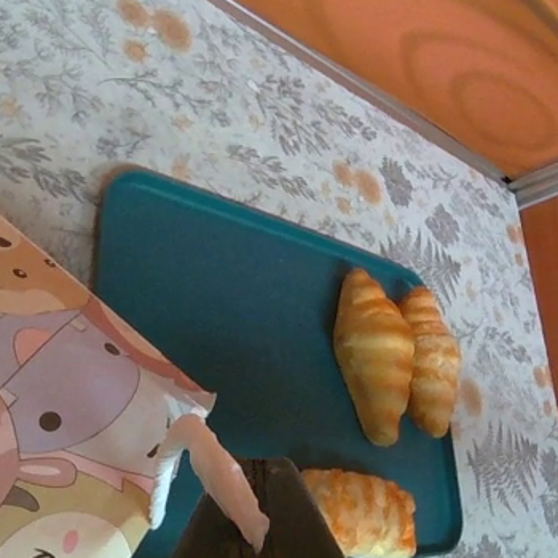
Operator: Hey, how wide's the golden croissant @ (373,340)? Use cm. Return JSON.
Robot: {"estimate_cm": 6.6}
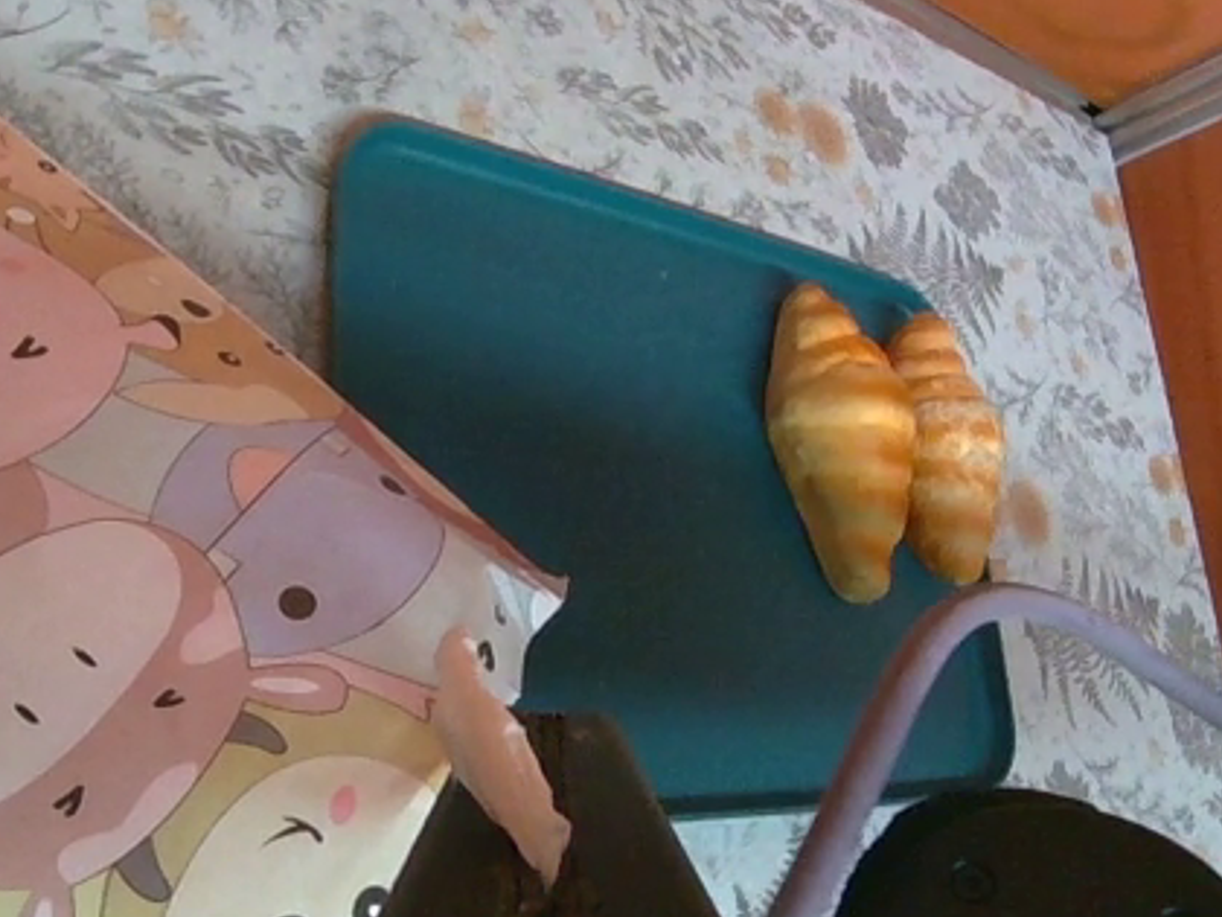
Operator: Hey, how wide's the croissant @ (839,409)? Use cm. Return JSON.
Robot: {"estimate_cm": 6.6}
